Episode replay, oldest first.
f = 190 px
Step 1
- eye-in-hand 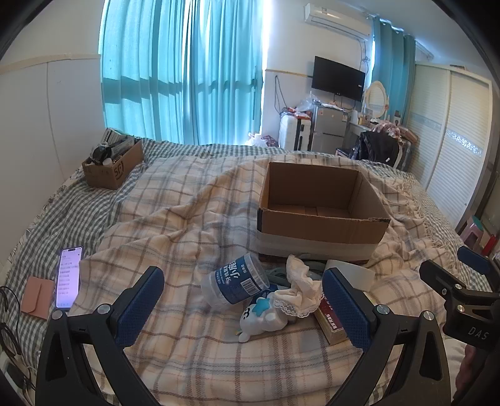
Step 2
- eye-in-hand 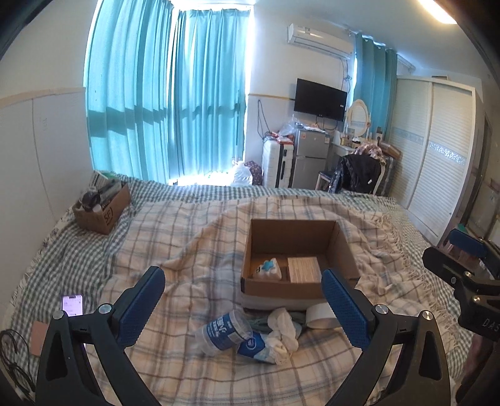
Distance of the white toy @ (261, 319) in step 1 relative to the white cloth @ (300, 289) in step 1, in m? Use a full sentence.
A straight line from the white cloth @ (300, 289) in step 1 to the white toy @ (261, 319) in step 1 would be 0.064 metres long.
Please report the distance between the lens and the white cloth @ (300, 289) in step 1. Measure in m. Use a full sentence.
The white cloth @ (300, 289) in step 1 is at a depth of 0.228 metres.
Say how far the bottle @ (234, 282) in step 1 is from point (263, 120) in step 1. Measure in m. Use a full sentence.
The distance separating the bottle @ (234, 282) in step 1 and point (263, 120) in step 1 is roughly 2.304 metres.
